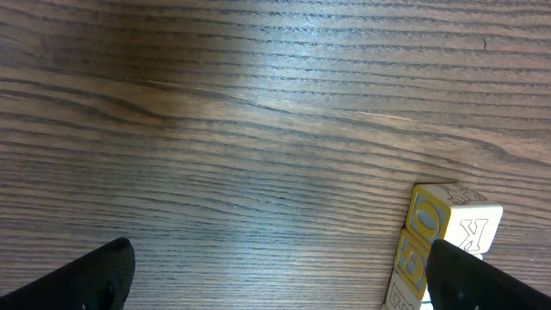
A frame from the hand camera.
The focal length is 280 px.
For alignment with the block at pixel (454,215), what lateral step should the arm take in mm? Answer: right 87
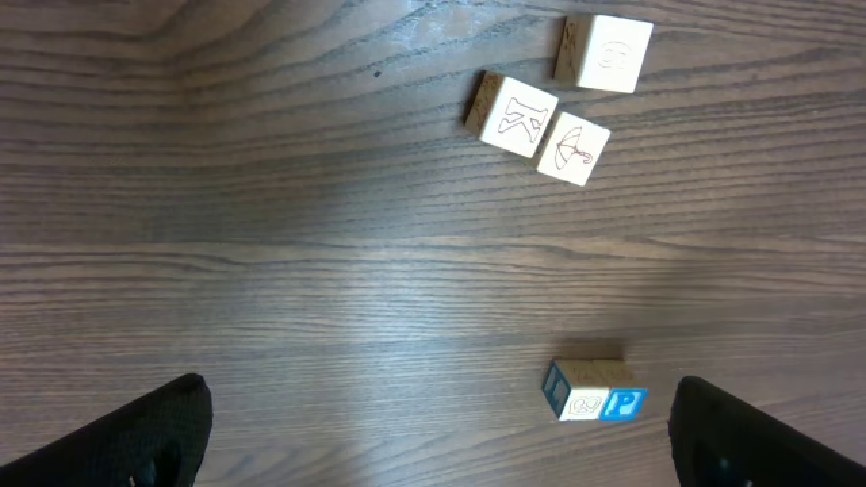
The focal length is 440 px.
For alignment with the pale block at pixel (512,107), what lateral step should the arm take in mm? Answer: right 35
